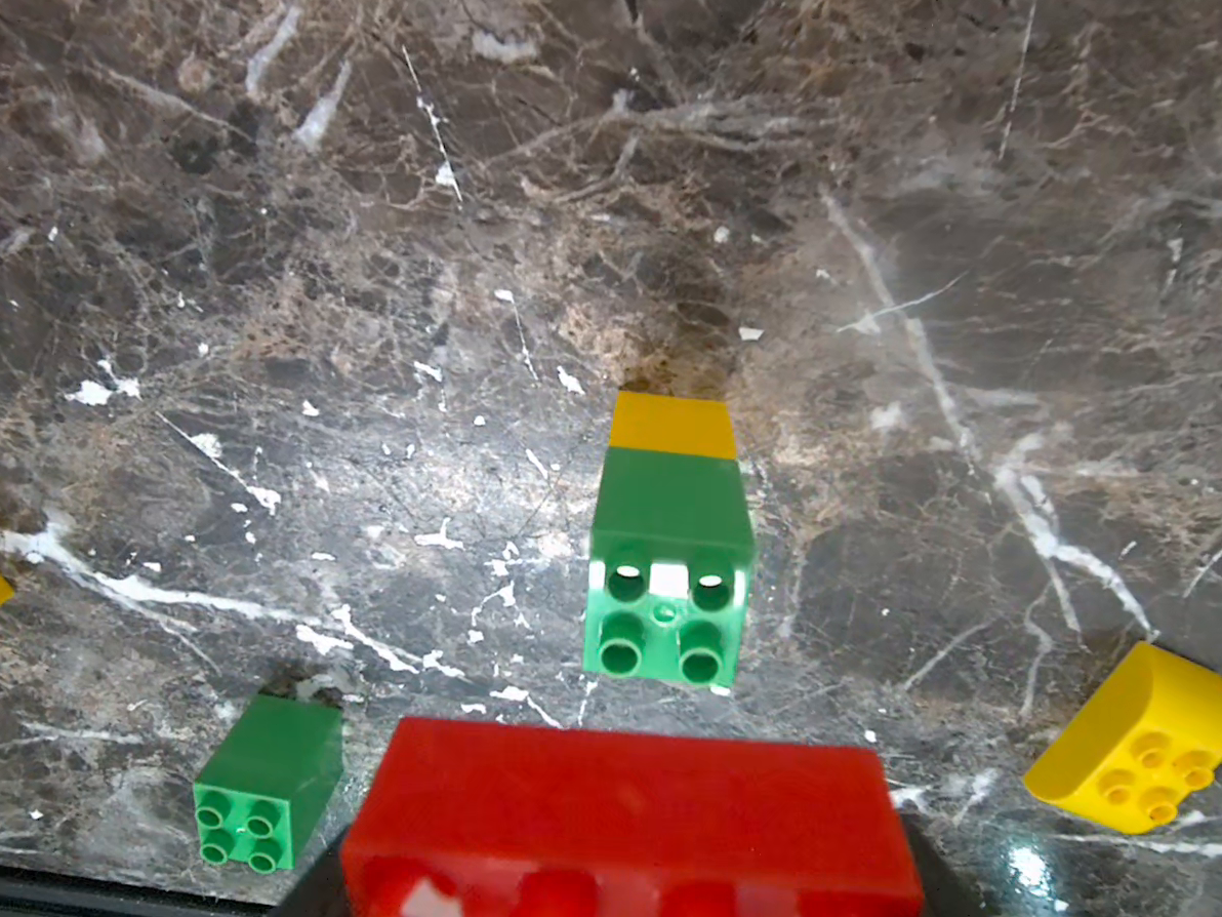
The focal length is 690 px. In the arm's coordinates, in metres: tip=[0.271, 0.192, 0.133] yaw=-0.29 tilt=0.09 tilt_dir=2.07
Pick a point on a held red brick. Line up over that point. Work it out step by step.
Held red brick: pixel (632, 874)
Going straight down, the gripper lands at: (631, 855)
Gap right in the image ≈ 0.001 m
Gap up in the image ≈ 0.017 m, after correcting for the viewing angle (in raw pixels, the point is below the landing spot)
Image right, in the arm's axes = (cos(yaw), sin(yaw)) = (cos(-0.29), sin(-0.29)) = (0.958, -0.286)
Image up, in the arm's axes = (-sin(yaw), cos(yaw)) = (0.286, 0.958)
Move = gap right · image right + gap up · image up = 0.001 · (0.958, -0.286) + 0.017 · (0.286, 0.958) = (0.006, 0.016) m
Target = tip + move = (0.271, 0.192) + (0.006, 0.016) = (0.277, 0.208) m
Length of the move = √(0.006² + 0.016²) = 0.017 m
Lined up before the move (within 0.02 m)? 0.017 < 0.02, so yes
